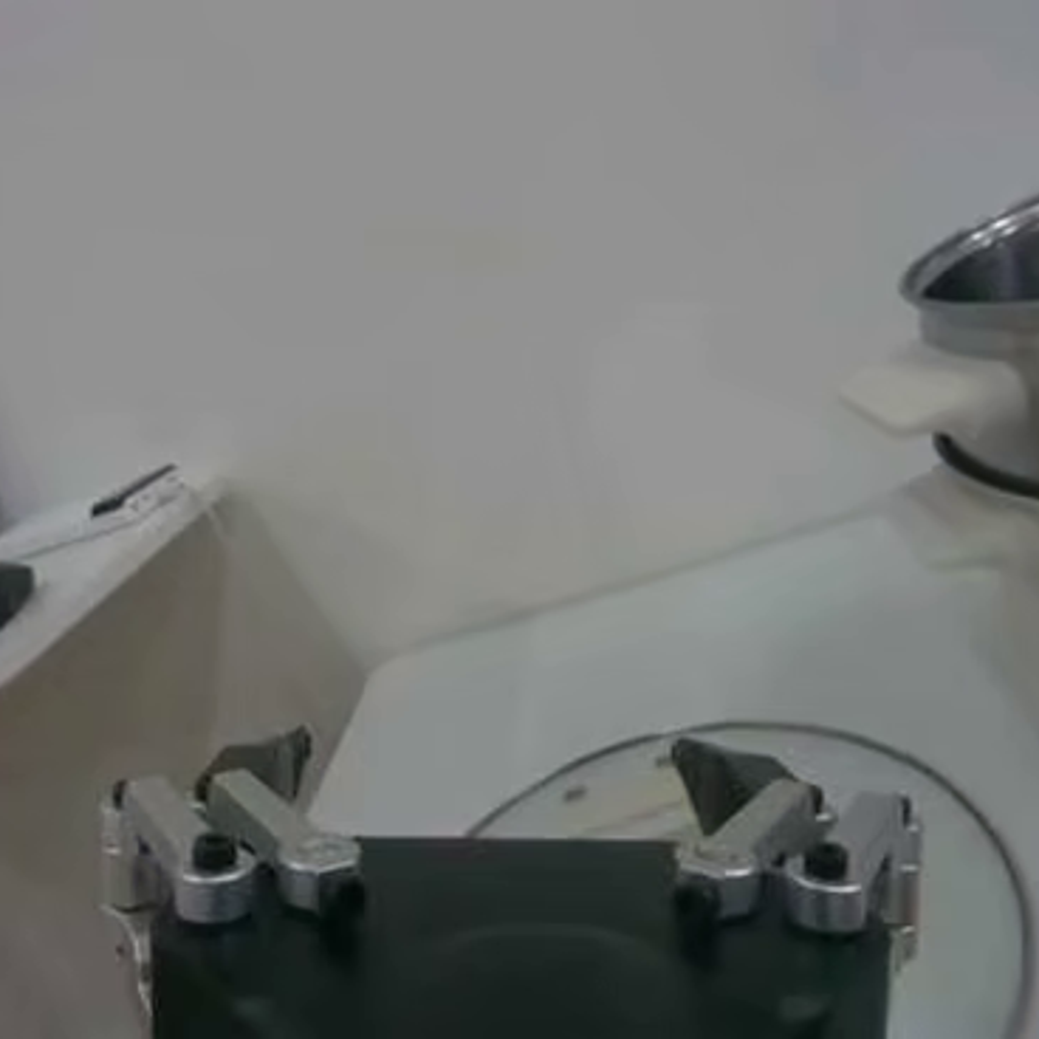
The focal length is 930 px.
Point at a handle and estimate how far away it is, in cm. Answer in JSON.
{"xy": [927, 391], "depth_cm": 34.5}
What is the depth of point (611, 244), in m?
0.69
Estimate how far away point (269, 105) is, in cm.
69.4
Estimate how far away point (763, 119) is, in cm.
64.5
